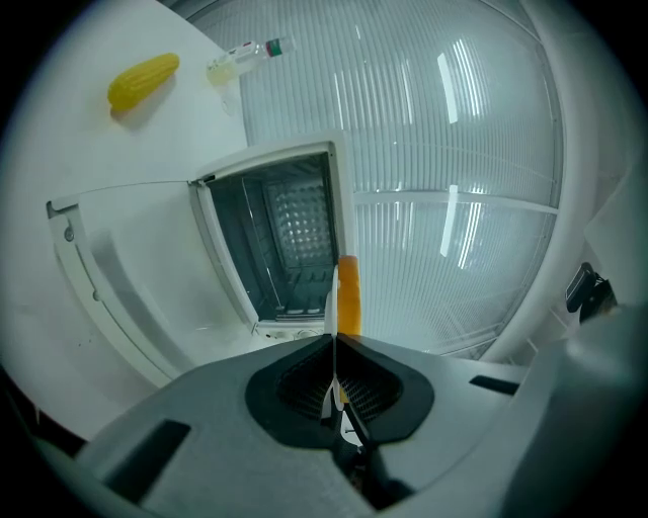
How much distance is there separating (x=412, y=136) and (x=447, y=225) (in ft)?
1.06

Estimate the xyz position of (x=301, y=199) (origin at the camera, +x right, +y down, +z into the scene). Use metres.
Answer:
(-0.079, -0.180, 0.434)

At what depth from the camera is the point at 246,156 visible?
0.17 m

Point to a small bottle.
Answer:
(247,56)

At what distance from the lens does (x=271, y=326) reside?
1.084 ft

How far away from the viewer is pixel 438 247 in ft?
1.66

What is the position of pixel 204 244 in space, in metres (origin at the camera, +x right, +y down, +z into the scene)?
(-0.231, -0.029, 0.239)

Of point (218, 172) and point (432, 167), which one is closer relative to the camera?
point (218, 172)

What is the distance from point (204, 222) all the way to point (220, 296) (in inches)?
5.89

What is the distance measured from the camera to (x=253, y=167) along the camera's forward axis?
19.0cm

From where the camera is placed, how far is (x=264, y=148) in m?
0.17

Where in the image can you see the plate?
(333,288)

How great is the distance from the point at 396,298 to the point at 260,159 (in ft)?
2.23

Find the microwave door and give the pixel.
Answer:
(132, 263)

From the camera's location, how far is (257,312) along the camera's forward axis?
1.124 feet

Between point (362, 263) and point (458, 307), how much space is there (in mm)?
618

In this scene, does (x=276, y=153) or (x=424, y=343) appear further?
(x=424, y=343)

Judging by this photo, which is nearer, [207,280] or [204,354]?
[204,354]

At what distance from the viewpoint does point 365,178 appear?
1.375ft

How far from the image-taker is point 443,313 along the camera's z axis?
670 millimetres
